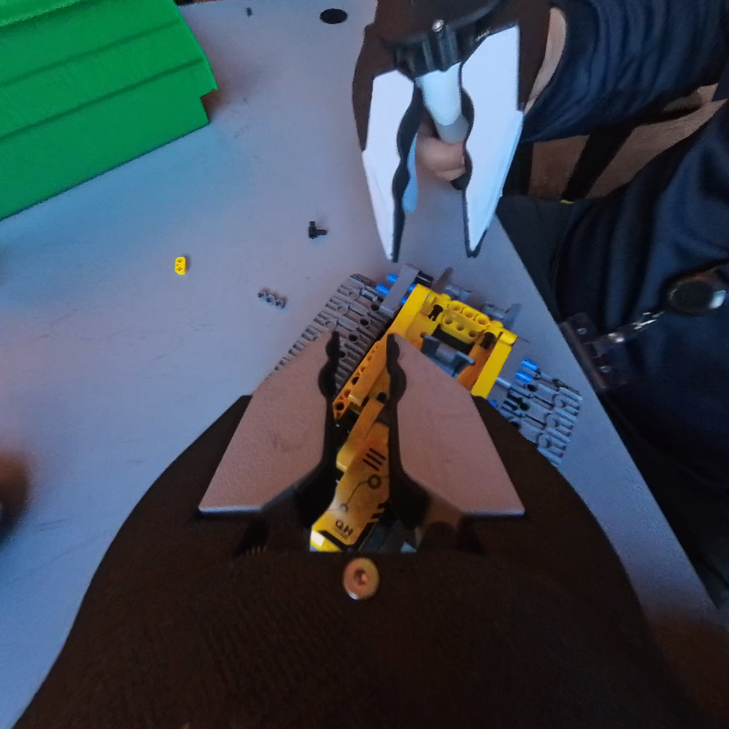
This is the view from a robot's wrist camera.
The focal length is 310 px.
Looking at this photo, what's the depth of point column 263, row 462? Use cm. 7.3
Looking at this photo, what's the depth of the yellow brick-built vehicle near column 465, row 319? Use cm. 17.2
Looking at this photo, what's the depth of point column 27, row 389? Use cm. 21.3
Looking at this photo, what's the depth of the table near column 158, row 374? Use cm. 21.8
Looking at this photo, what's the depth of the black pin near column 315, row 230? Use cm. 25.7
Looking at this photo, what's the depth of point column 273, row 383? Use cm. 9.9
